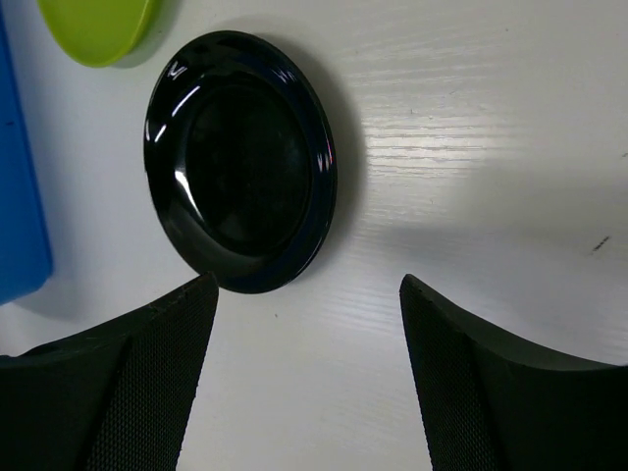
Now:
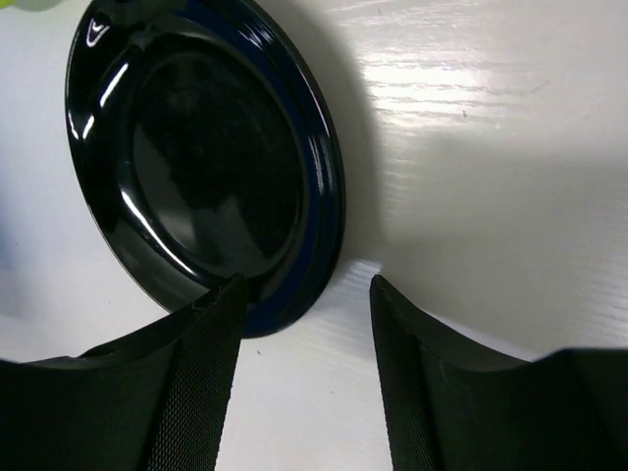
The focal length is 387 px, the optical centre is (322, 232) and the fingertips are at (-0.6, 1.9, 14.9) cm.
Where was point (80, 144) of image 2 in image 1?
[152, 145]
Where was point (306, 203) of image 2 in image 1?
[310, 201]
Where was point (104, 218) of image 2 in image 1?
[160, 199]
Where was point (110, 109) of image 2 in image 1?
[178, 118]
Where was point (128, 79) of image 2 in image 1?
[193, 100]
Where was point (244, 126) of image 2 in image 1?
[274, 139]
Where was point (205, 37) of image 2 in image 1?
[250, 75]
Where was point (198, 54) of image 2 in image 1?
[245, 86]
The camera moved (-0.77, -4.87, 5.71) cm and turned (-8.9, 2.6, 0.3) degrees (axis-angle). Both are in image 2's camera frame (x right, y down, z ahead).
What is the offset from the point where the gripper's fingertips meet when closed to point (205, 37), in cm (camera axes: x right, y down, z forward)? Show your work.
In image 1: (250, 75)
Lens distortion: small
Without the rotation = (250, 75) rotated by (8.9, -2.6, -0.3) degrees = (224, -2)
Parallax in y = -2 - 37 = -39 px
Pixels from centre = -2 - 232 = -234 px
Depth = (focal length * move down - pixels from centre * move ahead) / parallax = (387 * (-4.87) - (-234) * 5.71) / (-39) = (-1884.69 - (-1336.14)) / (-39) = -548.55 / (-39) = 14.1 cm
Right of the camera = (x - centre x) * depth / focal length = (205 - 322) * 14.1 / 387 = -4.3 cm
Down from the camera = (y - centre y) * depth / focal length = (37 - 232) * 14.1 / 387 = -7.1 cm
From the fingertips = (right, down, depth) - fingertips = (-4.3, -7.1, 14.1) - (-0.6, 1.9, 14.9) = (-3.7, -9.0, -0.8) cm
Would closing now pinch that exact spot? no
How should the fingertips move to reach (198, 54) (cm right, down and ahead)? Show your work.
In image 1: (245, 86)
Lens distortion: small
Without the rotation = (245, 86) rotated by (8.9, -2.6, -0.3) degrees = (219, 11)
Parallax in y = 11 - 54 = -43 px
Pixels from centre = 11 - 232 = -221 px
Depth = (focal length * move down - pixels from centre * move ahead) / parallax = (387 * (-4.87) - (-221) * 5.71) / (-43) = (-1884.69 - (-1261.91)) / (-43) = -622.78 / (-43) = 14.5 cm
Right of the camera = (x - centre x) * depth / focal length = (198 - 322) * 14.5 / 387 = -4.6 cm
Down from the camera = (y - centre y) * depth / focal length = (54 - 232) * 14.5 / 387 = -6.7 cm
From the fingertips = (right, down, depth) - fingertips = (-4.6, -6.7, 14.5) - (-0.6, 1.9, 14.9) = (-4.0, -8.6, -0.4) cm
Would closing now pinch that exact spot? no
